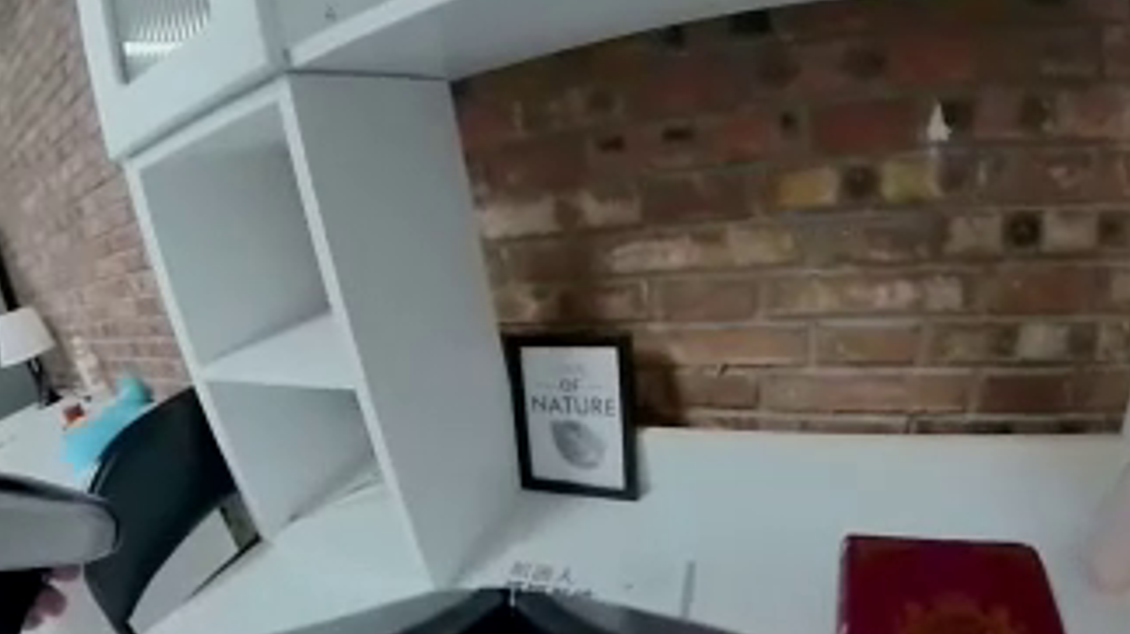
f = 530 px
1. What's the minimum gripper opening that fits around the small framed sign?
Around 14.8 cm.
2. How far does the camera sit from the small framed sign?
Around 61.9 cm.
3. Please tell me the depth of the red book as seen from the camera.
Around 30.5 cm.
